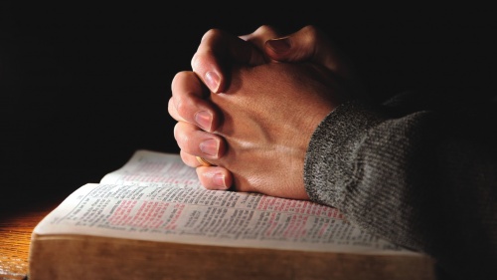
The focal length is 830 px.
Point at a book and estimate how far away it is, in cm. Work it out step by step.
Pixel: (205, 233)
Endpoints: (41, 221), (431, 260)
Apparent size = √((431 − 41)² + (260 − 221)²) = 392 px
True size ≈ 22.5 cm
Depth = focal length × true size / apparent size = 830 × 22.5 / 392 = 47.6 cm
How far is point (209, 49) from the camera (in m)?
0.597
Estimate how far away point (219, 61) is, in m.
0.591
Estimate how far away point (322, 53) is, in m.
0.632
